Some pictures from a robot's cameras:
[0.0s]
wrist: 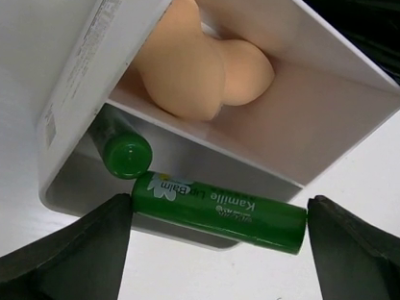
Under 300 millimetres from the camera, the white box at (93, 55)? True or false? True.
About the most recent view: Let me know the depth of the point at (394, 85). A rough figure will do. 126 millimetres.
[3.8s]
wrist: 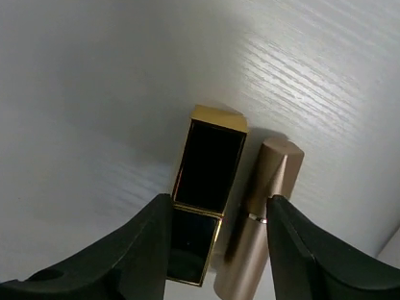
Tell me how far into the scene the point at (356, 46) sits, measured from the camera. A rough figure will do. 152 millimetres.
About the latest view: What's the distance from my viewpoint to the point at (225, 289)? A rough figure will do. 176 millimetres.
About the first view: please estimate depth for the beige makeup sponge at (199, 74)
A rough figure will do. 145 millimetres.
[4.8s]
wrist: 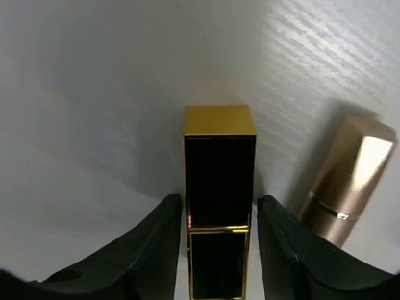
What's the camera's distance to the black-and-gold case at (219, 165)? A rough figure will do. 121 millimetres.
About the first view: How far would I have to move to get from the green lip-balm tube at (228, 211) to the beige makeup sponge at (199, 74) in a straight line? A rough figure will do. 53 millimetres.
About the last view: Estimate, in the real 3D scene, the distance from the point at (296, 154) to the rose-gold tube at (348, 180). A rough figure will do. 23 millimetres.
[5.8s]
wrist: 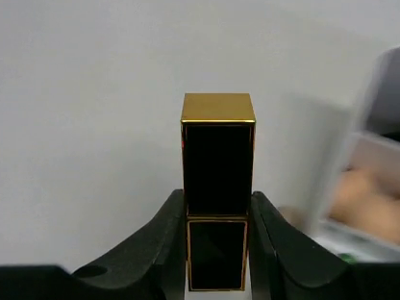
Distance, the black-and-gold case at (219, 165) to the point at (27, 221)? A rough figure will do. 269 millimetres.
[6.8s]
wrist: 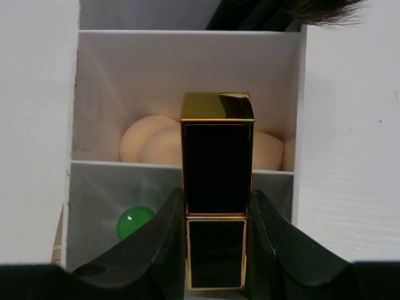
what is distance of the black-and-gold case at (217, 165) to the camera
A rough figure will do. 123 millimetres.
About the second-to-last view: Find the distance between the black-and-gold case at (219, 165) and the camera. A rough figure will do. 121 millimetres.
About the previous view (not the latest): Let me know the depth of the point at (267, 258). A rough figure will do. 84 millimetres.
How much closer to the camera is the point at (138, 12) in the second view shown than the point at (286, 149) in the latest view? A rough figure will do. 41 millimetres.
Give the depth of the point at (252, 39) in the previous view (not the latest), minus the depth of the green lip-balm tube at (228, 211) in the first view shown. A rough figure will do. 214 millimetres.
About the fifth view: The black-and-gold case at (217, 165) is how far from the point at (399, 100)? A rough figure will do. 185 millimetres.
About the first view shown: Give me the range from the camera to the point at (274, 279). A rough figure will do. 312 millimetres.
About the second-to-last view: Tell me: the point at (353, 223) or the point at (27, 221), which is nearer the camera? The point at (353, 223).
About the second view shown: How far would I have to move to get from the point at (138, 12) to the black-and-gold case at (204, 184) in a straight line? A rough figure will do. 70 millimetres.
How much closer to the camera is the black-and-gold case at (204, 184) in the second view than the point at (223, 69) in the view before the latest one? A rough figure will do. 198 millimetres.
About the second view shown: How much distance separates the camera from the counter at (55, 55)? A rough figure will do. 149 millimetres.
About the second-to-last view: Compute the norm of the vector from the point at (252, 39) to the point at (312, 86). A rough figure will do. 71 millimetres.
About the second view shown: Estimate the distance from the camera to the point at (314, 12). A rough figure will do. 147 millimetres.
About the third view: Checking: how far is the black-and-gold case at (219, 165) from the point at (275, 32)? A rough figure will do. 46 millimetres.
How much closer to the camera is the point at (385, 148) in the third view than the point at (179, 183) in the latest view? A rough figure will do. 42 millimetres.
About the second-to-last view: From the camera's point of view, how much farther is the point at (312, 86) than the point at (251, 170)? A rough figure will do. 206 millimetres.
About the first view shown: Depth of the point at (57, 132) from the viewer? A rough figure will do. 145 millimetres.
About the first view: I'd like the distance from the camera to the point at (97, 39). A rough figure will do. 143 millimetres.
